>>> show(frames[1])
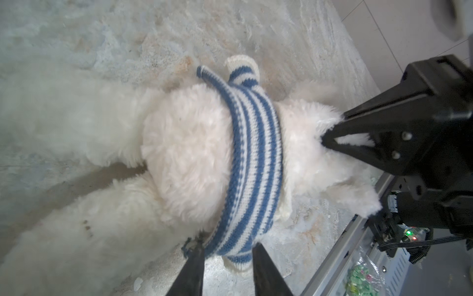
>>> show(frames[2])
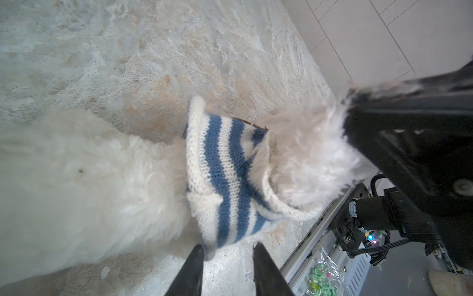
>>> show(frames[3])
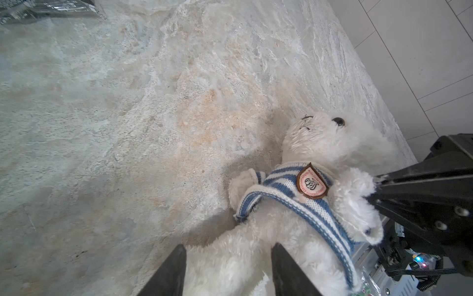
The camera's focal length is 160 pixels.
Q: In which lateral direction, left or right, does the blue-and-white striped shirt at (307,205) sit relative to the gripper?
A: Right.
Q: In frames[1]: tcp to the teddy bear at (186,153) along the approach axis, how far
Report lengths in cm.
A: 2.9 cm.
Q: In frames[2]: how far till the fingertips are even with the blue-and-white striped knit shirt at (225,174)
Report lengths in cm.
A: 1.8 cm.
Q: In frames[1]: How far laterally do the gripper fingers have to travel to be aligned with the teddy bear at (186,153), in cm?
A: Left: 2.4 cm.
